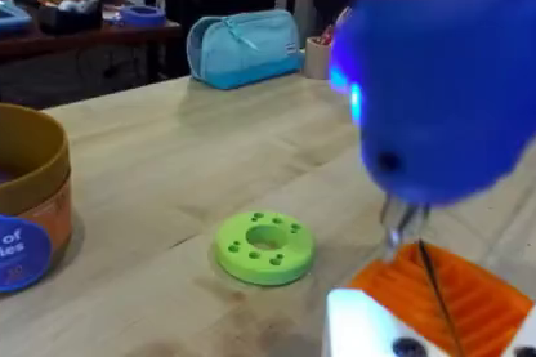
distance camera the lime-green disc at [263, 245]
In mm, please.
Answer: 443 mm.
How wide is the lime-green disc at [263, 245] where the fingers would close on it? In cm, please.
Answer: 8.7 cm.
